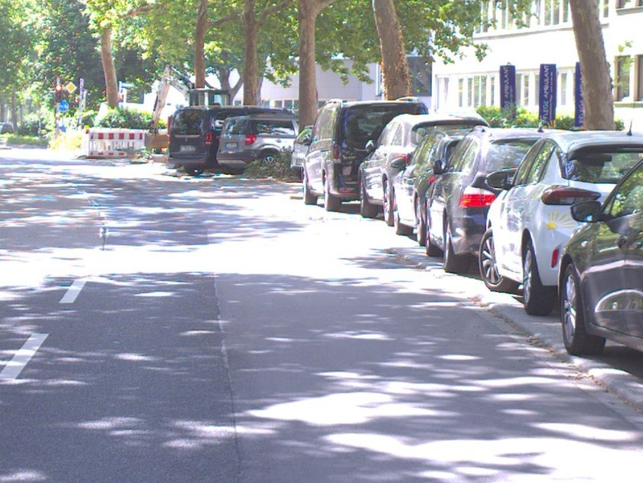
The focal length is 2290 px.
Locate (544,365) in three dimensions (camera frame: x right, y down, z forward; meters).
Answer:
(1.39, 0.76, 14.29)

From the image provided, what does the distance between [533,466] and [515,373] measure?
3.69 m

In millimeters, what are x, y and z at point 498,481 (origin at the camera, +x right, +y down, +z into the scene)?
(735, 994, 9583)

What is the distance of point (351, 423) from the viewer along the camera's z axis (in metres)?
11.4

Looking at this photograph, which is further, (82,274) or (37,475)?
(82,274)

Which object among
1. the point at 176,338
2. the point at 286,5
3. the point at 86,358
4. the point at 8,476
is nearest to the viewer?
the point at 8,476

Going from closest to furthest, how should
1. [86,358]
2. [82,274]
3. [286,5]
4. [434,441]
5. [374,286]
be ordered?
[434,441] < [86,358] < [374,286] < [82,274] < [286,5]

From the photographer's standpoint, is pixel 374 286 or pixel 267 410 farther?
pixel 374 286

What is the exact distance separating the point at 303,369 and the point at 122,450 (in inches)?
145

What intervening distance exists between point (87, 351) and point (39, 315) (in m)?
2.97

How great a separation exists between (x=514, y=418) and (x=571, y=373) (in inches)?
85.1

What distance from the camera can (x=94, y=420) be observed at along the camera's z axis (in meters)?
11.6

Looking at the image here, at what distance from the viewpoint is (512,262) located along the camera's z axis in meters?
20.5

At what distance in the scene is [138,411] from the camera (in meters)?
12.0

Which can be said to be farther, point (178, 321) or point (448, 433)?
point (178, 321)

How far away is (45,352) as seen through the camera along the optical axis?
15143 millimetres

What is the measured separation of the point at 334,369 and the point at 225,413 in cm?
222

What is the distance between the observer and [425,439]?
10851mm

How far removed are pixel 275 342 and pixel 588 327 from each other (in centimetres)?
224

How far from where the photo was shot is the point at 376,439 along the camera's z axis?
35.6ft

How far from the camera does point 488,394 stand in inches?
497

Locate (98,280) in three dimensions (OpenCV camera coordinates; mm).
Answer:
(-2175, 377, 22407)

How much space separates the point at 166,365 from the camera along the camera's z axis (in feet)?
47.1
